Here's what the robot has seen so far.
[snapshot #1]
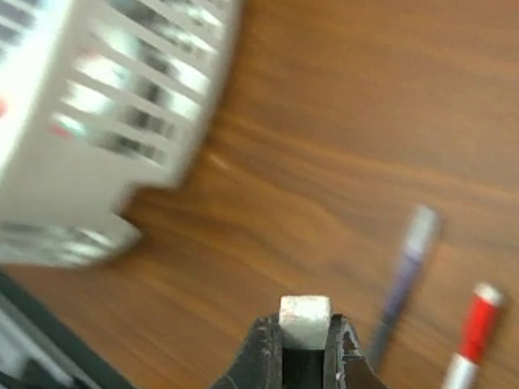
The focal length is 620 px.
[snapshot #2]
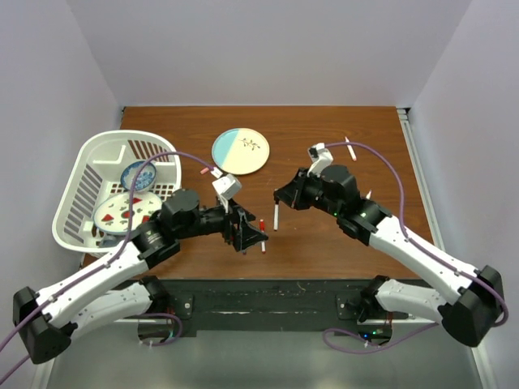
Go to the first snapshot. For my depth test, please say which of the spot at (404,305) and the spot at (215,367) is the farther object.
The spot at (215,367).
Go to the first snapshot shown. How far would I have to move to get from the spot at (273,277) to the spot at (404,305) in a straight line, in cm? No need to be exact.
About 10 cm.
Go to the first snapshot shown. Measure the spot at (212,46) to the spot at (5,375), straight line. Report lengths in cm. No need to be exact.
About 37 cm.
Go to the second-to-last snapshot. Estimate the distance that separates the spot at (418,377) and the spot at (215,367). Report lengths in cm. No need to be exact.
About 16 cm.
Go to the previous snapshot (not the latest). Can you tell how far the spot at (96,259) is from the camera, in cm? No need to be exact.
About 54 cm.
